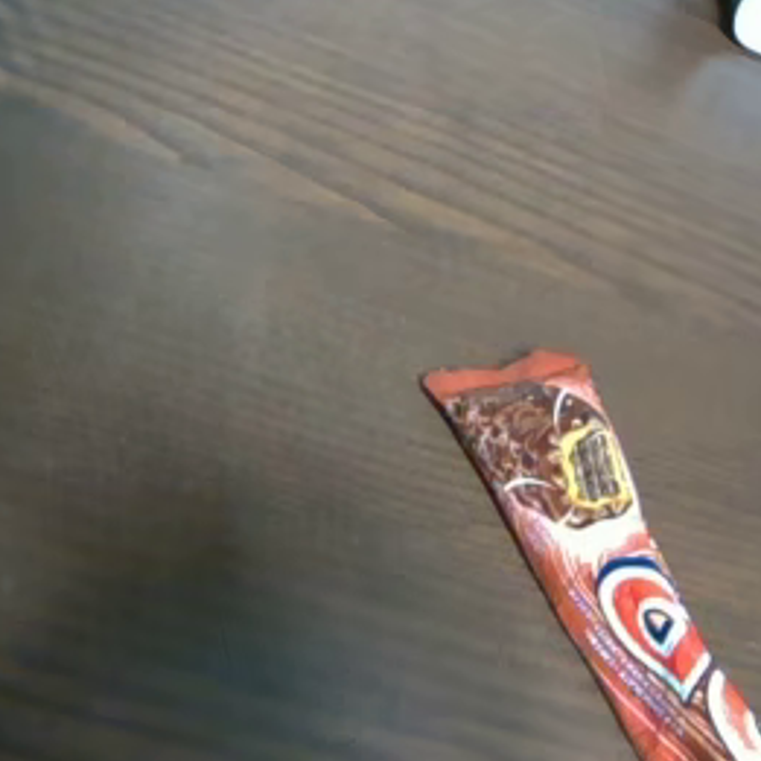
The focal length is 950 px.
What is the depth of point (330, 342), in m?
0.283
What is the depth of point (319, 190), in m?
0.322
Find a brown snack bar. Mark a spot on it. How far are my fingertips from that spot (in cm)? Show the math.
Where the fingertips would meet: pixel (402, 597), depth ≈ 9.5 cm
Brown snack bar: pixel (526, 409), depth ≈ 26.8 cm
Forward = object depth − fingertip depth = 26.8 − 9.5 = 17.3 cm
Right of the fingertips ≈ 3.3 cm
Down from the fingertips ≈ 0.8 cm
Distance = √(forward² + right² + down²) = √(17.3² + 3.3² + 0.8²) = 17.6 cm
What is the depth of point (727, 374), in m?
0.333
